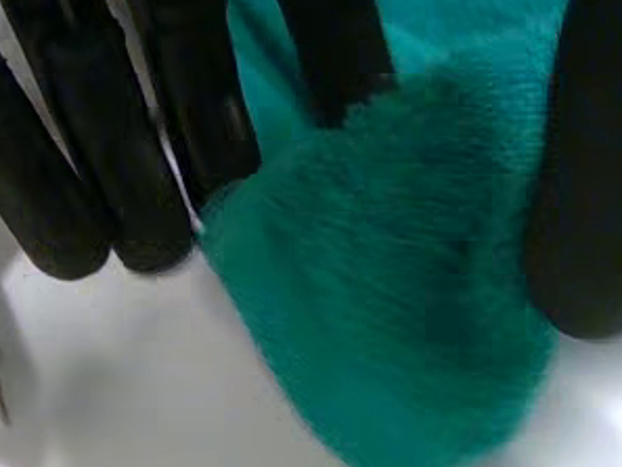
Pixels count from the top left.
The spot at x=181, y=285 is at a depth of 21 cm.
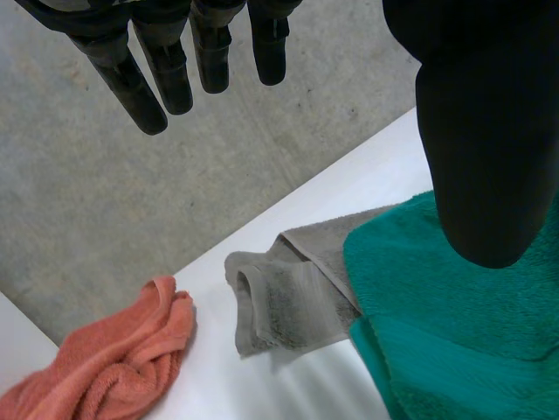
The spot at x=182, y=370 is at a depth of 38 cm.
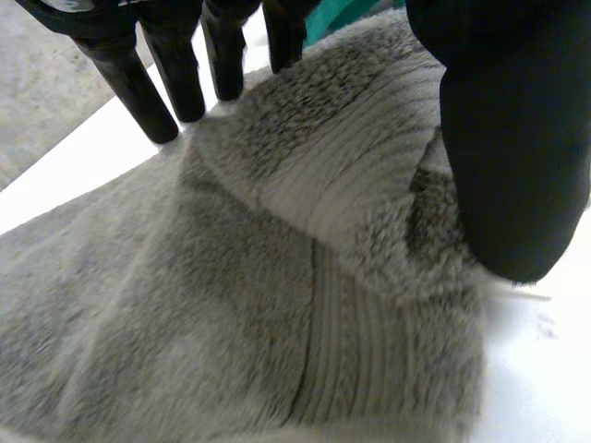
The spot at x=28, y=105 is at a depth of 54 cm.
